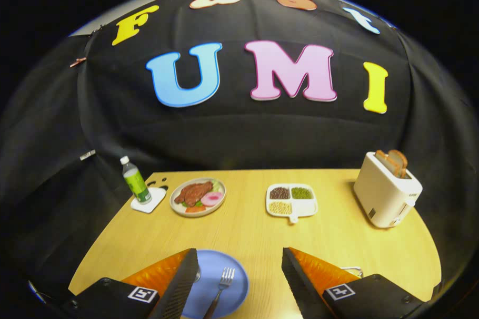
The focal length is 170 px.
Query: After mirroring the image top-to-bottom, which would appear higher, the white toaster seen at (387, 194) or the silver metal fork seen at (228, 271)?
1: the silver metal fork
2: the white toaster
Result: 1: the silver metal fork
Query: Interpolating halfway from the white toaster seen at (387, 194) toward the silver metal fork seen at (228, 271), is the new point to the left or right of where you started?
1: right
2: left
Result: 2: left
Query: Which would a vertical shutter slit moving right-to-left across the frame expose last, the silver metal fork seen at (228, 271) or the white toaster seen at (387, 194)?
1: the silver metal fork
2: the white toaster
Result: 1: the silver metal fork
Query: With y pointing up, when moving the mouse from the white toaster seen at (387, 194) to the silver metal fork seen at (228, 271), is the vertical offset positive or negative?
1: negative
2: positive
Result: 1: negative
